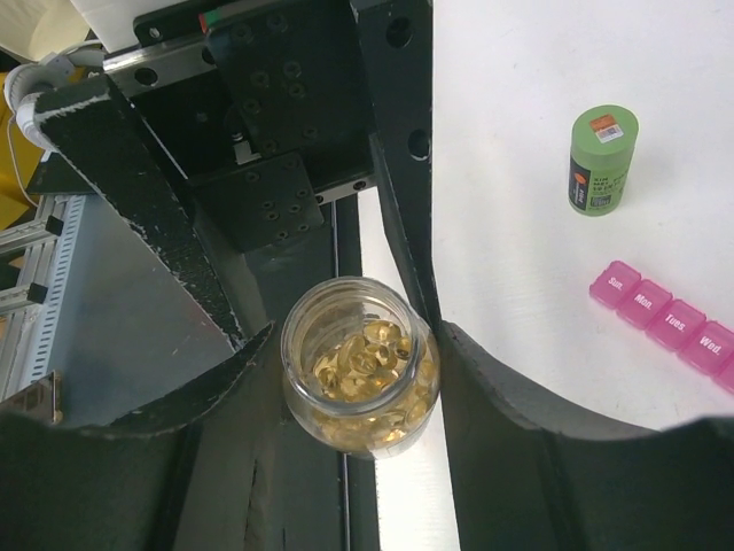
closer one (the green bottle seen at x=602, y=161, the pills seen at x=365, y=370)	the pills
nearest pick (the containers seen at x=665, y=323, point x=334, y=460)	the containers seen at x=665, y=323
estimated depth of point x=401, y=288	49.0 cm
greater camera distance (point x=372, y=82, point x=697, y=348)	point x=697, y=348
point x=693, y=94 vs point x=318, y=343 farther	point x=693, y=94
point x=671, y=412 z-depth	36.4 cm
